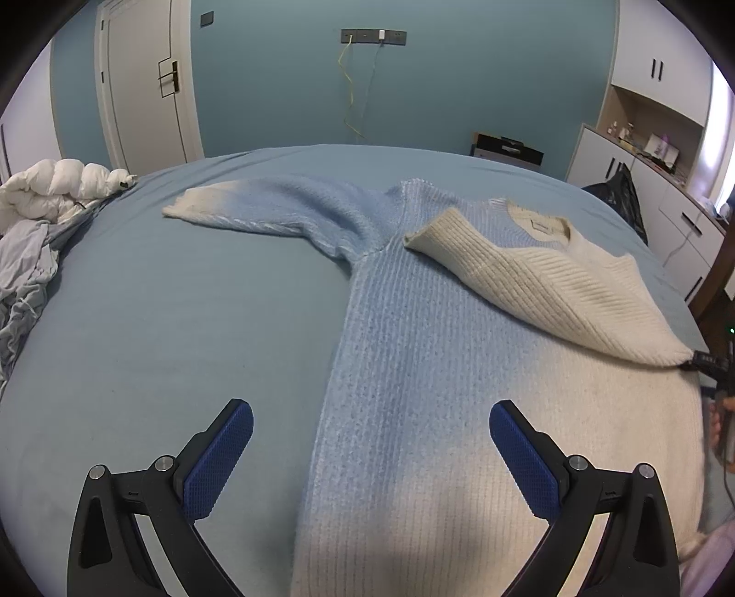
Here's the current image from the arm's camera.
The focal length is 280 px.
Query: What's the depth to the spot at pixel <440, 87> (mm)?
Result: It's 1144 mm away.
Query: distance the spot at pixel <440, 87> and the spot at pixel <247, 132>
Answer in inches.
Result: Somewhere around 45.3 in.
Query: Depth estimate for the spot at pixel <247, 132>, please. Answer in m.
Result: I'd estimate 1.324 m.
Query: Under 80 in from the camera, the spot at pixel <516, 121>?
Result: Yes.
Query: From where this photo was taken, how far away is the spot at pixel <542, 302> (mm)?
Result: Its depth is about 279 mm.
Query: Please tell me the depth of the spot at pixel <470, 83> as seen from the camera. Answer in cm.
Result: The camera is 110.6 cm from the spot at pixel <470, 83>.
